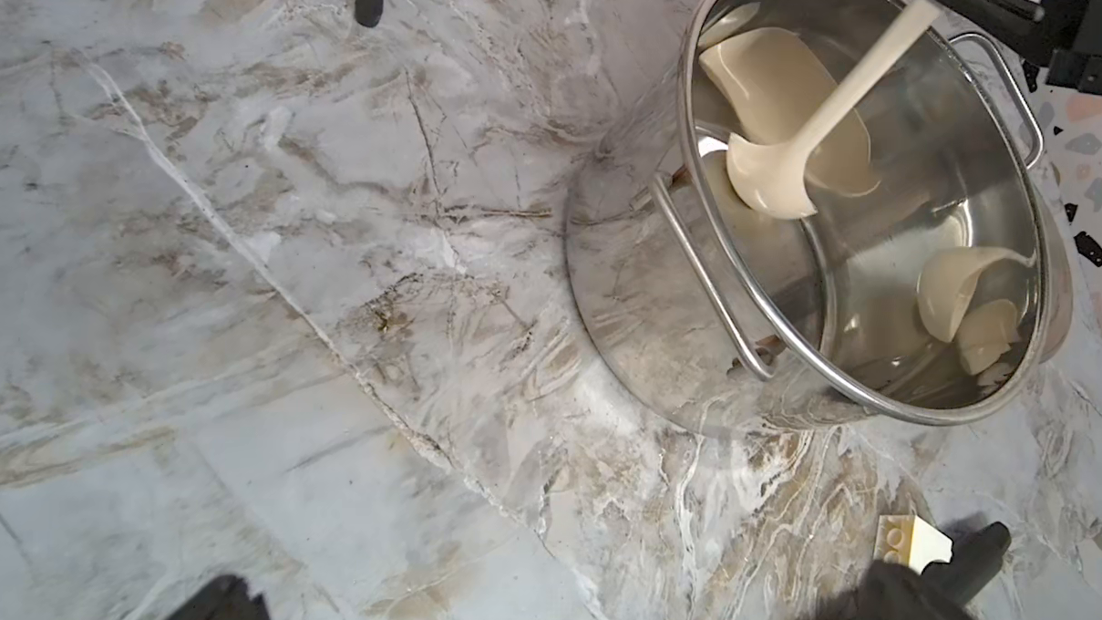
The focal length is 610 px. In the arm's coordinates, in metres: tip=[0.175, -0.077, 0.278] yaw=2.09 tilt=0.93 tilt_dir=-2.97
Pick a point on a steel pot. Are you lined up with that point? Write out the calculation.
Steel pot: pixel (754, 325)
Spot straight below the gripper: (353, 545)
Gap right in the image ≈ 0.153 m
Gap up in the image ≈ 0.090 m
Image right, in the arm's axes = (cos(yaw), sin(yaw)) = (cos(2.09), sin(2.09)) = (-0.496, 0.868)
Image up, in the arm's axes = (-sin(yaw), cos(yaw)) = (-0.868, -0.496)
Move = gap right * image right + gap up * image up = 0.153 * (-0.496, 0.868) + 0.090 * (-0.868, -0.496) = (-0.154, 0.088) m
New position = tip + move = (0.175, -0.077) + (-0.154, 0.088) = (0.021, 0.011) m
Distance to move = sqrt((-0.154)^2 + 0.088^2) = 0.177 m
Lined up (within 0.02 m)? 0.177 >= 0.02, so no
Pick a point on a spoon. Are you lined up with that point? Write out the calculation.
Spoon: pixel (767, 169)
Spot straight below the gripper: (353, 545)
Gap right in the image ≈ 0.264 m
Gap up in the image ≈ 0.240 m
Image right, in the arm's axes = (cos(yaw), sin(yaw)) = (cos(2.09), sin(2.09)) = (-0.496, 0.868)
Image up, in the arm's axes = (-sin(yaw), cos(yaw)) = (-0.868, -0.496)
Move = gap right * image right + gap up * image up = 0.264 * (-0.496, 0.868) + 0.240 * (-0.868, -0.496) = (-0.339, 0.110) m
New position = tip + move = (0.175, -0.077) + (-0.339, 0.110) = (-0.164, 0.033) m
Distance to move = sqrt((-0.339)^2 + 0.110^2) = 0.356 m
Lined up (within 0.02 m)? 0.356 >= 0.02, so no
